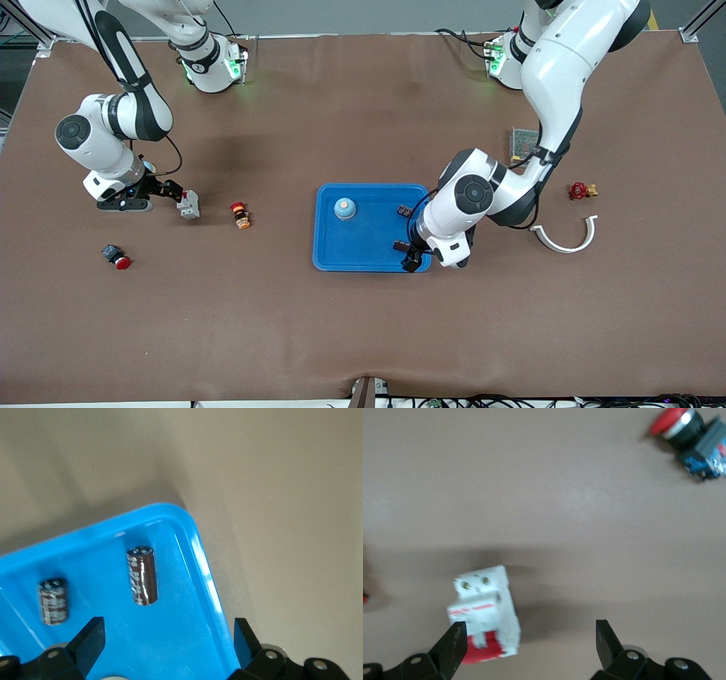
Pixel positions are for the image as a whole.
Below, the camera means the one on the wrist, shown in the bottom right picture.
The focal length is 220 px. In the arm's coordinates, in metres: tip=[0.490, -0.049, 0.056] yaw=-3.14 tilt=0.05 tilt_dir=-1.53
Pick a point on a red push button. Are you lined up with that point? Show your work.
Red push button: at (686, 430)
Spot straight below the gripper: (534, 598)
Offset right in the picture ~ 0.136 m
Offset up in the picture ~ 0.157 m
Picture right, in the arm's axes = (cos(yaw), sin(yaw)) = (cos(-3.14), sin(-3.14)) = (-1.000, -0.002)
Picture up, in the arm's axes = (-sin(yaw), cos(yaw)) = (0.002, -1.000)
Move = offset right * picture right + offset up * picture up = 0.136 * (-1.000, -0.002) + 0.157 * (0.002, -1.000) = (-0.136, -0.157) m
New position = tip + move = (0.490, -0.049) + (-0.136, -0.157) = (0.354, -0.206) m
Length of the move = sqrt((-0.136)**2 + (-0.157)**2) = 0.208 m
Lined up (within 0.02 m)? 0.208 >= 0.02, so no
